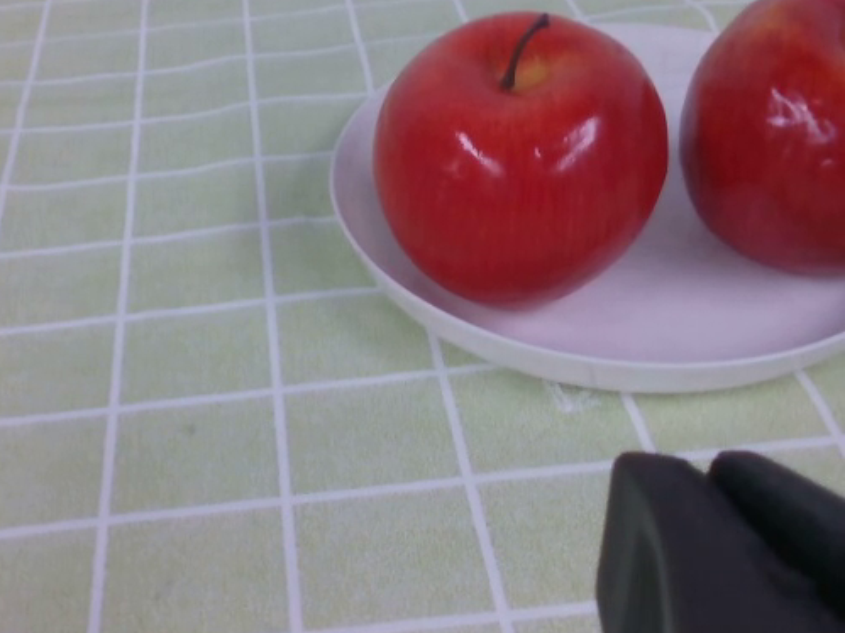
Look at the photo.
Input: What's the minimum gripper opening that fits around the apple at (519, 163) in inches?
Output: 3.1in
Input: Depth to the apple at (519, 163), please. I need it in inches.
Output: 10.3in
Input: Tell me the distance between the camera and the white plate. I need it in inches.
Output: 11.9in
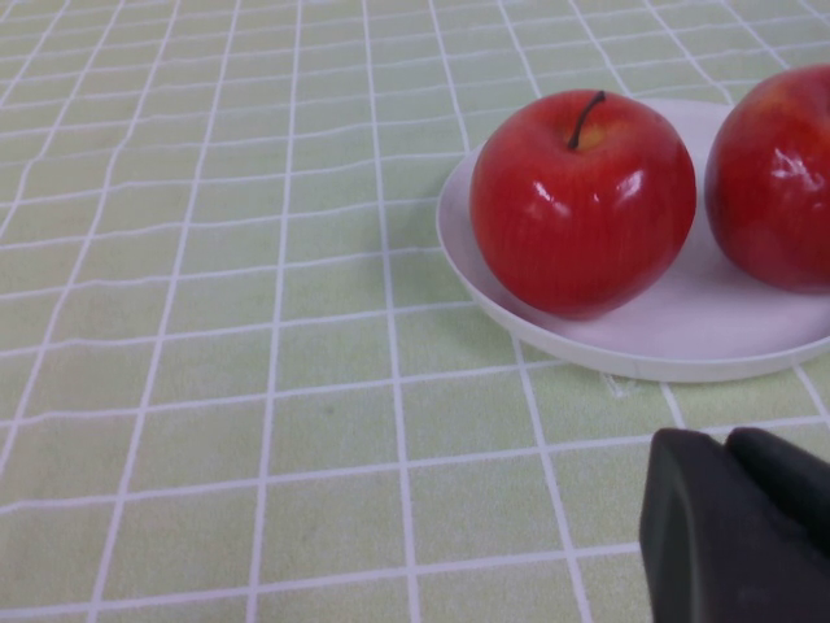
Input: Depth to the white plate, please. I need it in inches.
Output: 11.9in
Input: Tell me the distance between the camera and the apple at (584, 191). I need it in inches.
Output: 10.3in
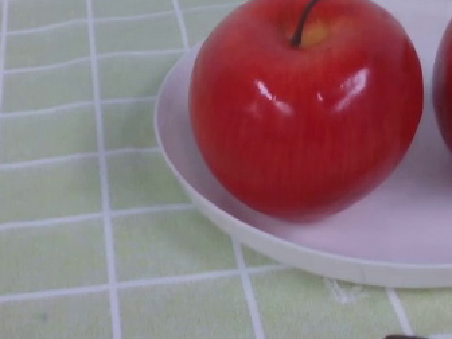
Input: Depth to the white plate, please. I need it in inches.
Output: 11.9in
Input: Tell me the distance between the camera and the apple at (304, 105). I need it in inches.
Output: 10.3in
